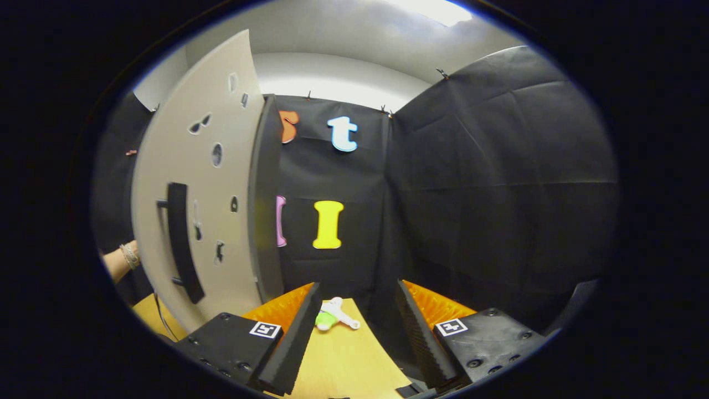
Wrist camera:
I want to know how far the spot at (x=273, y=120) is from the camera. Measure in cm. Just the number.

47.0

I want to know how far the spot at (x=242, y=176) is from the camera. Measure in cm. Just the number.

34.0

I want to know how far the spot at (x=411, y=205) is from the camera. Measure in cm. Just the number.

83.5

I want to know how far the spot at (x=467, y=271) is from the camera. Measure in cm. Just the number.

50.1

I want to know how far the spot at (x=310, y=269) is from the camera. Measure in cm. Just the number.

90.3

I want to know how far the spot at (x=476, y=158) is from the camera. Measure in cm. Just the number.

50.9

